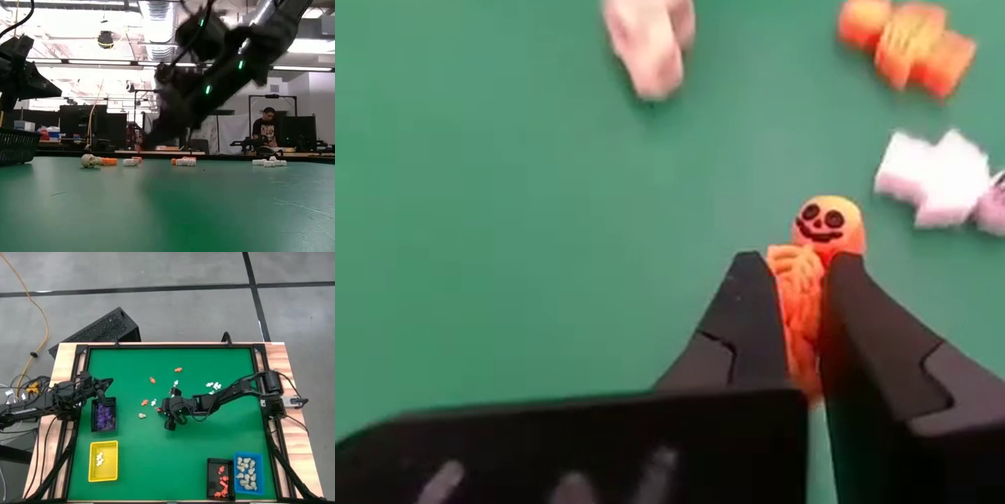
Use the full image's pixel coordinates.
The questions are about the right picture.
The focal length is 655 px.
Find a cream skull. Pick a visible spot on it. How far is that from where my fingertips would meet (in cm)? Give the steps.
Where the fingertips would meet: pixel (821, 284), depth ≈ 10.9 cm
Cream skull: pixel (647, 23), depth ≈ 15.4 cm
Ahead = object depth - fingertip depth = 15.4 - 10.9 = 4.5 cm
Right of the fingertips ≈ -3.7 cm
Down from the fingertips ≈ -5.4 cm
Distance = sqrt(ahead^2 + right^2 + down^2) = sqrt(4.5^2 + (-3.7)^2 + (-5.4)^2) = 7.9 cm
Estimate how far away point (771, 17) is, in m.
0.189
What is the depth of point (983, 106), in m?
0.176
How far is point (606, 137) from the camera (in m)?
0.166
